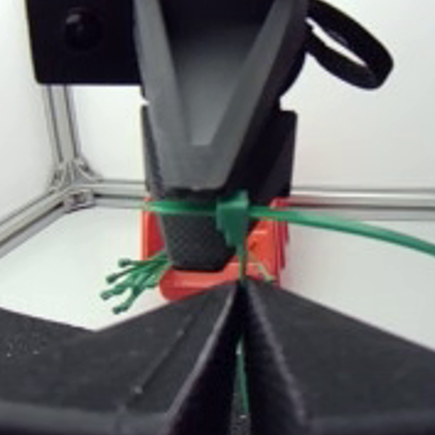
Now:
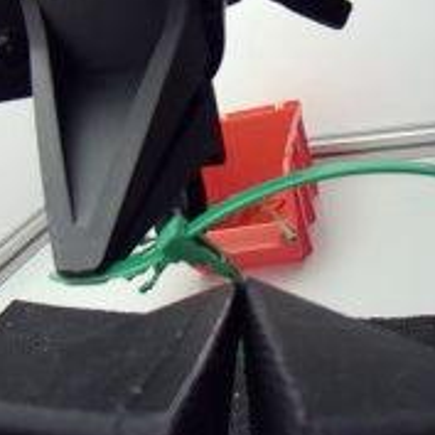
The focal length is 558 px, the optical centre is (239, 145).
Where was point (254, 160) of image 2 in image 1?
hidden
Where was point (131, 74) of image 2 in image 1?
moved
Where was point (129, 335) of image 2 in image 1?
on the gripper
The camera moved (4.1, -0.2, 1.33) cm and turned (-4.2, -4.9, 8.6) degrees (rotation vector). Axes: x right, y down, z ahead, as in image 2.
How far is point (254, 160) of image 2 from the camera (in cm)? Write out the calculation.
In image 1: hidden, so can't triangulate
Depth ≈ 75.2 cm
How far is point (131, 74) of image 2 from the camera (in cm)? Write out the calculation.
In image 1: it moved, so can't triangulate
Depth ≈ 14.0 cm
